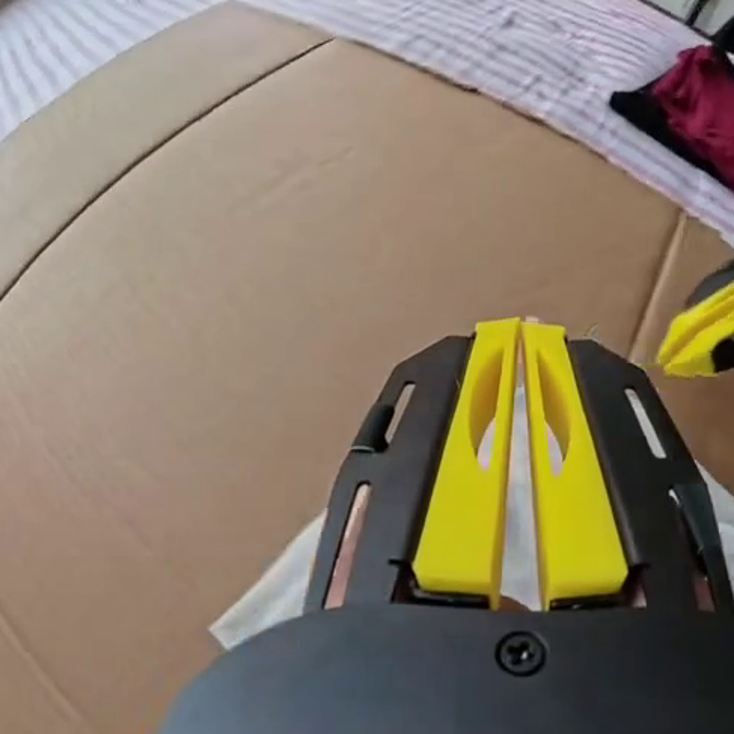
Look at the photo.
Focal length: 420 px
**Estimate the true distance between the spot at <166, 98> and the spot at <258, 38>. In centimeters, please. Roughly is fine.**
Close to 21 cm.

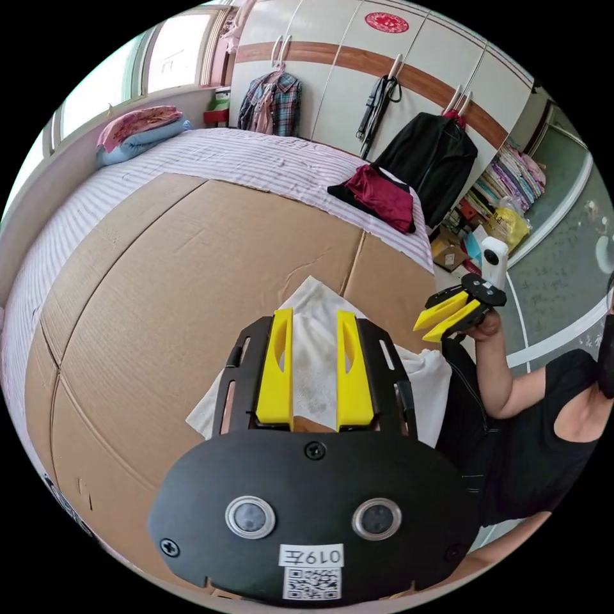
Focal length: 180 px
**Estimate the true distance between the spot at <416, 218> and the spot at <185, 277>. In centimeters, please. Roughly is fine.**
Close to 103 cm.

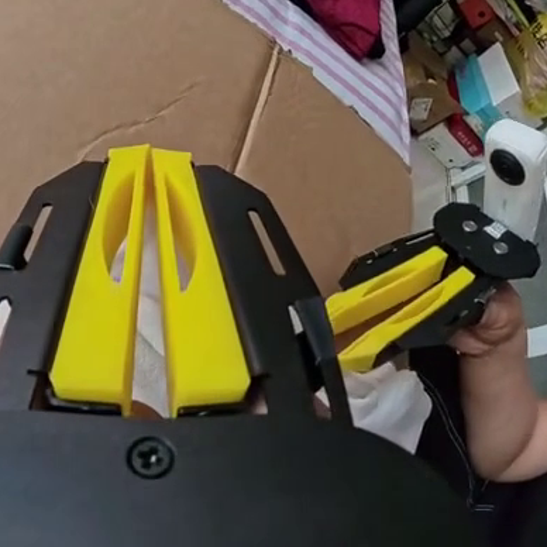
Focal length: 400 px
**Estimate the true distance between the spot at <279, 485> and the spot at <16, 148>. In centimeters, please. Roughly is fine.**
Close to 30 cm.

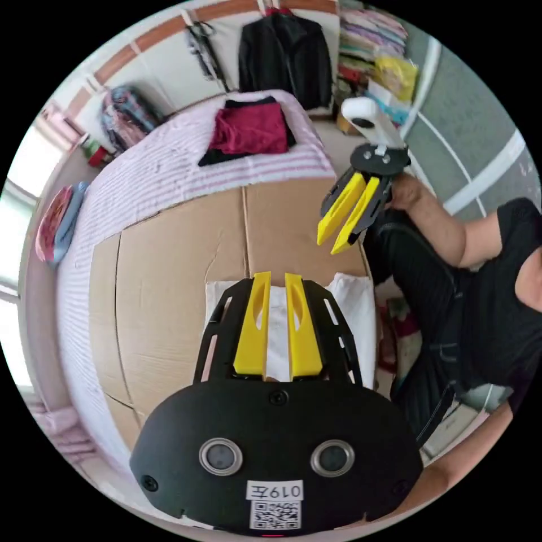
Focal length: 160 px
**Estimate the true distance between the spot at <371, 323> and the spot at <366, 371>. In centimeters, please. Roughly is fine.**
Close to 14 cm.

